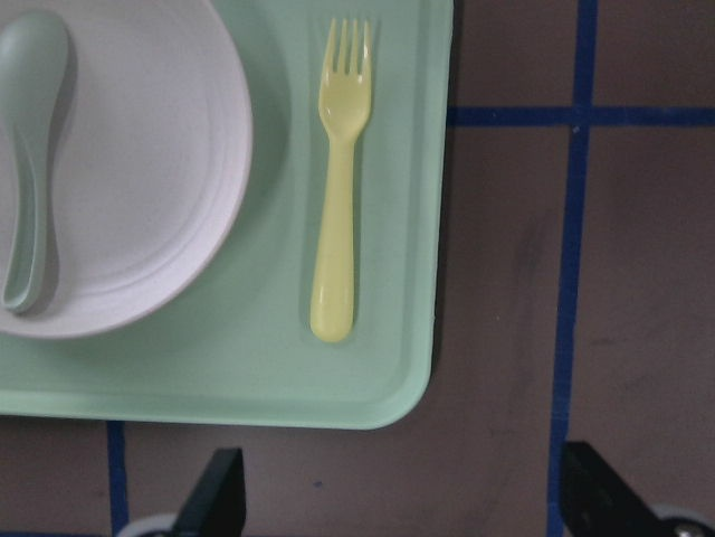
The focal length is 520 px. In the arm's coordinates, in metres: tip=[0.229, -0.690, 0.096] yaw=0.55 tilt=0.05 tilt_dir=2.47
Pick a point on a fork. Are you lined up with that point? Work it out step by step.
Fork: pixel (346, 83)
Where the gripper would land: (388, 367)
Offset right in the image ≈ -0.018 m
Offset up in the image ≈ 0.143 m
Image right, in the arm's axes = (cos(yaw), sin(yaw)) = (cos(0.55), sin(0.55)) = (0.853, 0.523)
Image up, in the arm's axes = (-sin(yaw), cos(yaw)) = (-0.523, 0.853)
Move = offset right · image right + offset up · image up = -0.018 · (0.853, 0.523) + 0.143 · (-0.523, 0.853) = (-0.090, 0.113) m
New position = tip + move = (0.229, -0.690) + (-0.090, 0.113) = (0.139, -0.577) m
Length of the move = √((-0.090)² + 0.113²) = 0.144 m
Lined up (within 0.02 m)? 0.144 ≥ 0.02, so no
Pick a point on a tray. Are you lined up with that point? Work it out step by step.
Tray: pixel (229, 352)
Where the gripper would land: (388, 367)
Offset right in the image ≈ -0.084 m
Offset up in the image ≈ 0.009 m
Image right, in the arm's axes = (cos(yaw), sin(yaw)) = (cos(0.55), sin(0.55)) = (0.853, 0.523)
Image up, in the arm's axes = (-sin(yaw), cos(yaw)) = (-0.523, 0.853)
Move = offset right · image right + offset up · image up = -0.084 · (0.853, 0.523) + 0.009 · (-0.523, 0.853) = (-0.076, -0.036) m
New position = tip + move = (0.229, -0.690) + (-0.076, -0.036) = (0.153, -0.726) m
Length of the move = √((-0.076)² + (-0.036)²) = 0.084 m
Lined up (within 0.02 m)? 0.084 ≥ 0.02, so no
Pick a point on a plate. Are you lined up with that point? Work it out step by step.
Plate: pixel (152, 139)
Where the gripper would land: (388, 367)
Offset right in the image ≈ -0.114 m
Offset up in the image ≈ 0.119 m
Image right, in the arm's axes = (cos(yaw), sin(yaw)) = (cos(0.55), sin(0.55)) = (0.853, 0.523)
Image up, in the arm's axes = (-sin(yaw), cos(yaw)) = (-0.523, 0.853)
Move = offset right · image right + offset up · image up = -0.114 · (0.853, 0.523) + 0.119 · (-0.523, 0.853) = (-0.159, 0.042) m
New position = tip + move = (0.229, -0.690) + (-0.159, 0.042) = (0.070, -0.648) m
Length of the move = √((-0.159)² + 0.042²) = 0.164 m
Lined up (within 0.02 m)? 0.164 ≥ 0.02, so no
